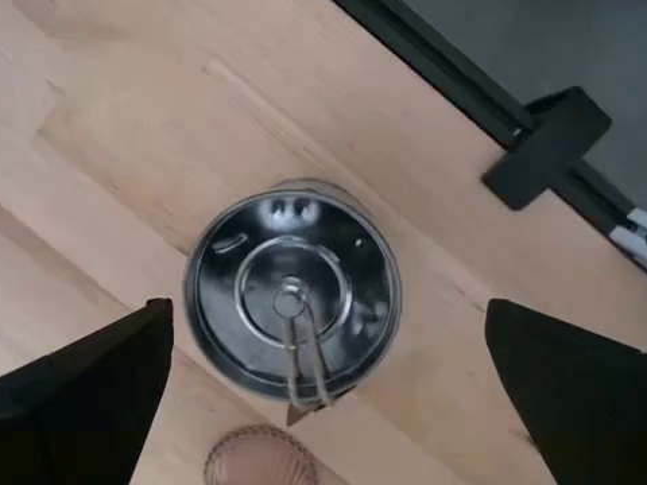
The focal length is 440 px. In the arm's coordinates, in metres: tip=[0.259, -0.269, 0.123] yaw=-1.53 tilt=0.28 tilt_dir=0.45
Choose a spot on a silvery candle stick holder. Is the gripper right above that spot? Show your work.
Silvery candle stick holder: at (293, 310)
Spot straight below the gripper: (339, 289)
Offset right in the picture ≈ -0.016 m
Offset up in the picture ≈ -0.008 m
Picture right, in the arm's axes = (cos(yaw), sin(yaw)) = (cos(-1.53), sin(-1.53)) = (0.041, -0.999)
Picture up, in the arm's axes = (-sin(yaw), cos(yaw)) = (0.999, 0.041)
Move = offset right × picture right + offset up × picture up = -0.016 × (0.041, -0.999) + (-0.008) × (0.999, 0.041) = (-0.009, 0.016) m
Target = tip + move = (0.259, -0.269) + (-0.009, 0.016) = (0.250, -0.253) m
Length of the move = √((-0.009)² + 0.016²) = 0.018 m
Lined up (within 0.02 m)? 0.018 < 0.02, so yes
